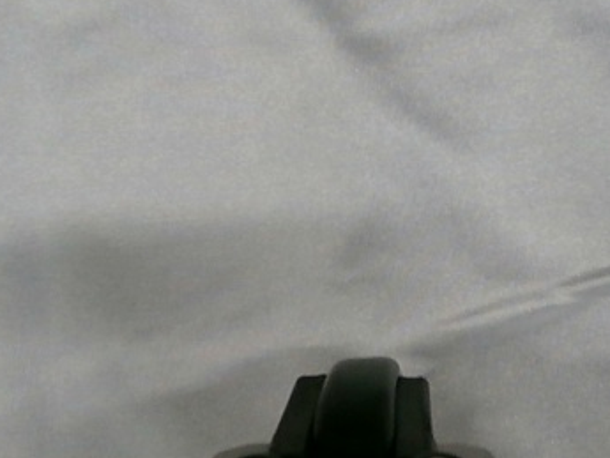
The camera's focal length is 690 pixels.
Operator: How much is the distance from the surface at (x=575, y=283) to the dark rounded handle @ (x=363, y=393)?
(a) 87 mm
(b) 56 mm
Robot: a
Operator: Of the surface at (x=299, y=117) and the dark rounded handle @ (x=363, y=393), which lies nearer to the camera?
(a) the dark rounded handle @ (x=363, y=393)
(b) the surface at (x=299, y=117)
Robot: a
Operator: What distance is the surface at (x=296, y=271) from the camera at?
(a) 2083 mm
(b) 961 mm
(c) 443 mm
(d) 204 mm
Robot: d
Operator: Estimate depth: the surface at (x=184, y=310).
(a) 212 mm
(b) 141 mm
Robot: a
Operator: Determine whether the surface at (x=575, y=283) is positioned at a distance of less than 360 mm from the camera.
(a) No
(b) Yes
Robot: b
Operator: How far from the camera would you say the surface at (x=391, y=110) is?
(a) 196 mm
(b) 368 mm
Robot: a
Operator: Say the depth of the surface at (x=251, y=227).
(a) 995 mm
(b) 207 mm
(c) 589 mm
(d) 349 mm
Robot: b
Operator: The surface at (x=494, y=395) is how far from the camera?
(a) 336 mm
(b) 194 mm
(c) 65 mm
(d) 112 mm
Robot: b
